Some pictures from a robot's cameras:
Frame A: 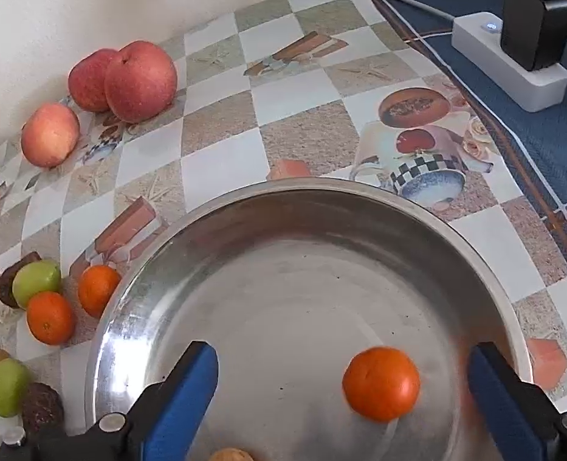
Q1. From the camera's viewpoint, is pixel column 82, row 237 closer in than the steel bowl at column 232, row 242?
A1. No.

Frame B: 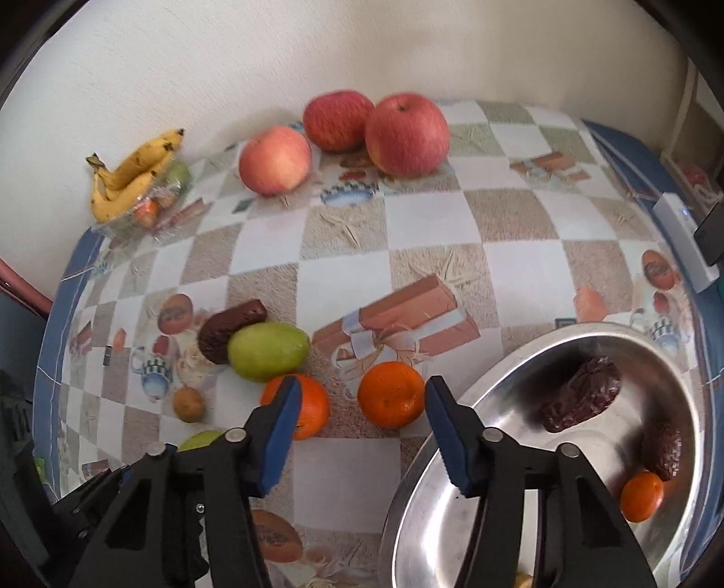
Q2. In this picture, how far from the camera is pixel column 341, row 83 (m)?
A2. The depth is 0.271 m.

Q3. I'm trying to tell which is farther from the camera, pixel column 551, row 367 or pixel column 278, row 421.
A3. Pixel column 551, row 367 is more distant.

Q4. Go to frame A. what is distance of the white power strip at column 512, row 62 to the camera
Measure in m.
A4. Around 0.235 m.

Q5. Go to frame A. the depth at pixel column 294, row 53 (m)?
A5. Estimated at 0.346 m.

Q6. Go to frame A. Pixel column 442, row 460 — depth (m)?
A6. About 0.146 m.

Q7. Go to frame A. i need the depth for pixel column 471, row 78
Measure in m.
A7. The camera is 0.274 m from pixel column 471, row 78.

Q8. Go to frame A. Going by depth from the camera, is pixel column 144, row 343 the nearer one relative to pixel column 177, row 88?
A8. Yes.

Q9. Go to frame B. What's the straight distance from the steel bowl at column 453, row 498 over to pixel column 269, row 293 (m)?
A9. roughly 0.186 m

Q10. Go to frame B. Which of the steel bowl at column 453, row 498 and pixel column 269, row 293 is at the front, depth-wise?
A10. The steel bowl at column 453, row 498, by the look of it.

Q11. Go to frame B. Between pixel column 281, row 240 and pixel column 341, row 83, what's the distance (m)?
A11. Roughly 0.246 m in a straight line.

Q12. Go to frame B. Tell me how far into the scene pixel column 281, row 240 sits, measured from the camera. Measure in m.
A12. 0.219 m, roughly.

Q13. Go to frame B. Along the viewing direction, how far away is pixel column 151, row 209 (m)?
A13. Somewhere near 0.286 m.

